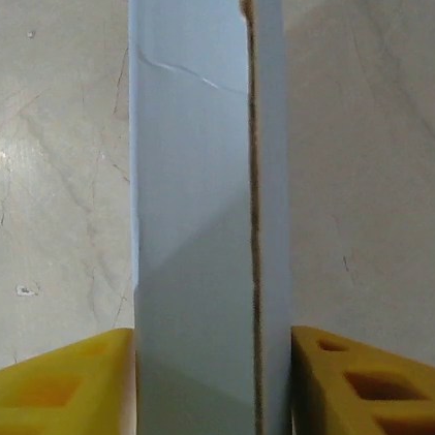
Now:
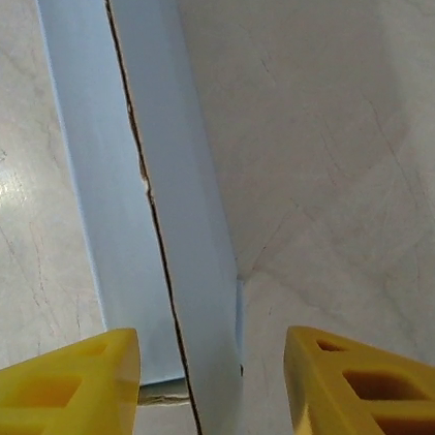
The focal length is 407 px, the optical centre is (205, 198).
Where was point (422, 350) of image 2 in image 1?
out of view
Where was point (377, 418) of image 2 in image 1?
on the gripper
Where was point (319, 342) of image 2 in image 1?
on the gripper
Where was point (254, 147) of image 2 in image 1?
hidden
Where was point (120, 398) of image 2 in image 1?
on the gripper
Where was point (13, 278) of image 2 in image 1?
hidden
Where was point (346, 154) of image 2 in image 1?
hidden
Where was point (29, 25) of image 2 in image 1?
[96, 152]
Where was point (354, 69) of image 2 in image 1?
out of view
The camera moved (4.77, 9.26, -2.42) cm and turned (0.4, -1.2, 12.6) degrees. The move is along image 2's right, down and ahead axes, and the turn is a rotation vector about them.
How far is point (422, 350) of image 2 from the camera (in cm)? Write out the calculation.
Same point in image 1: out of view, so can't triangulate
Depth by eye ≈ 21.8 cm
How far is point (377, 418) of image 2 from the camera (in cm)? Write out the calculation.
Same point in image 1: it moves with the camera, so can't triangulate
Depth by eye ≈ 5.8 cm
